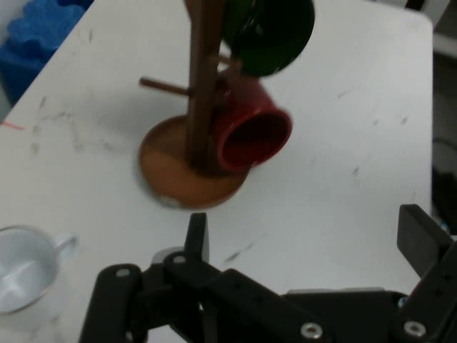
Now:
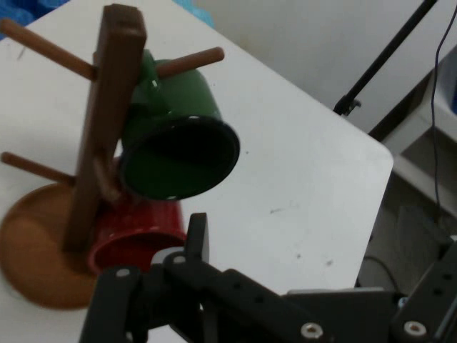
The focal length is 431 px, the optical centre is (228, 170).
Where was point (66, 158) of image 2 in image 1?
[160, 102]
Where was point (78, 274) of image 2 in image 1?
[208, 178]
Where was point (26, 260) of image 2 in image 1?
[167, 178]
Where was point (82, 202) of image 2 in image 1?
[200, 109]
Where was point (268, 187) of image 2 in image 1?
[329, 78]
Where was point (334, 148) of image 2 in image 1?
[375, 29]
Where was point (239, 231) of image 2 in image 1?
[318, 118]
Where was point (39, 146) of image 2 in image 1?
[137, 99]
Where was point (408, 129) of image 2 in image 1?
[435, 5]
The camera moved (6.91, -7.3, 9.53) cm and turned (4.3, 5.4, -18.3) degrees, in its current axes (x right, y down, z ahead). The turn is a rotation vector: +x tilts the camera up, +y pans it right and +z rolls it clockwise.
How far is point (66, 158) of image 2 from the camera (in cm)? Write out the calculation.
In image 1: (160, 102)
Lens distortion: small
Without the rotation = (160, 102) rotated by (-4.3, -5.4, 18.3) degrees = (139, 109)
Disparity in x = 139 - 66 = 73 px
Pixels from centre = 139 - 228 = -89 px
Depth = (focal length * move right - pixels from centre * move ahead) / disparity = (431 * 6.91 - (-89) * 9.53) / 73 = (2978.21 - (-848.17)) / 73 = 3826.38 / 73 = 52.4 cm
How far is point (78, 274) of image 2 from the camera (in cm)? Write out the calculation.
In image 1: (208, 178)
Lens distortion: small
Without the rotation = (208, 178) rotated by (-4.3, -5.4, 18.3) degrees = (161, 197)
Disparity in x = 161 - 78 = 83 px
Pixels from centre = 161 - 228 = -67 px
Depth = (focal length * move right - pixels from centre * move ahead) / disparity = (431 * 6.91 - (-67) * 9.53) / 83 = (2978.21 - (-638.51)) / 83 = 3616.72 / 83 = 43.6 cm
